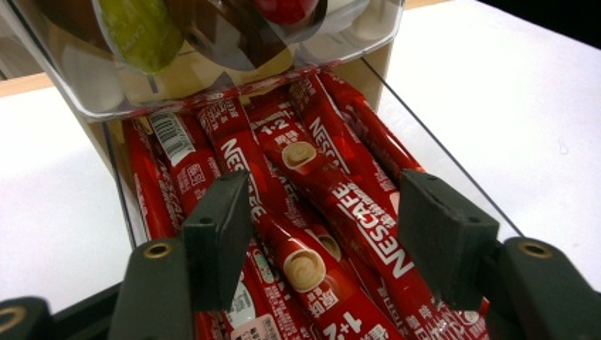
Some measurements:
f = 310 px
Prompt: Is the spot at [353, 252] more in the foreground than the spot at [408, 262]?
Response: Nope

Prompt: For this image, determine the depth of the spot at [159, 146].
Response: 14.0 cm, roughly.

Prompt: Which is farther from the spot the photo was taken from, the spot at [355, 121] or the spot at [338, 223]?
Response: I'd go with the spot at [355, 121].

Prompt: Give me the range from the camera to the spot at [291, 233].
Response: Around 11.4 cm.

